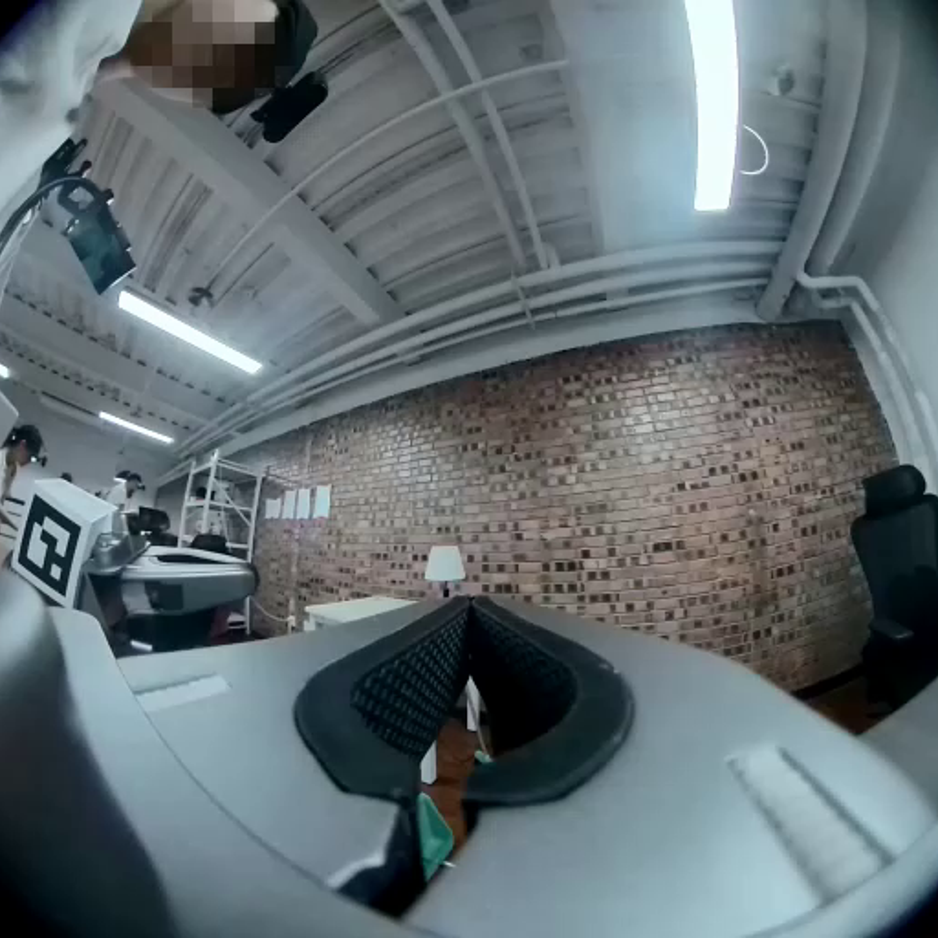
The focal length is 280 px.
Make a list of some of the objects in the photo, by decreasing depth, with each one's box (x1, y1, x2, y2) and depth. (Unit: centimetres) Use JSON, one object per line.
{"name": "white table lamp", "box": [425, 546, 465, 597], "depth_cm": 139.3}
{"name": "white side table", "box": [304, 597, 480, 784], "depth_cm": 131.3}

